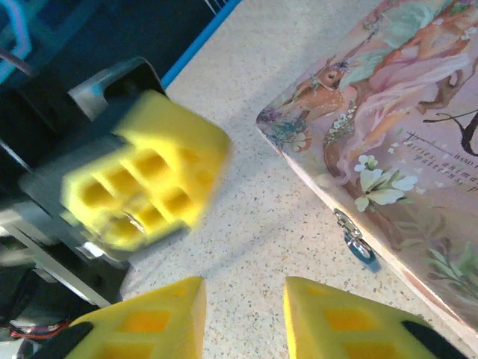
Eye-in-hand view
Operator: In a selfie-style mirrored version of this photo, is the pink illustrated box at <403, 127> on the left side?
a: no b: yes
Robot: b: yes
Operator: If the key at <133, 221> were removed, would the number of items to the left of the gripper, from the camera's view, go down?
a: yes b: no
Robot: a: yes
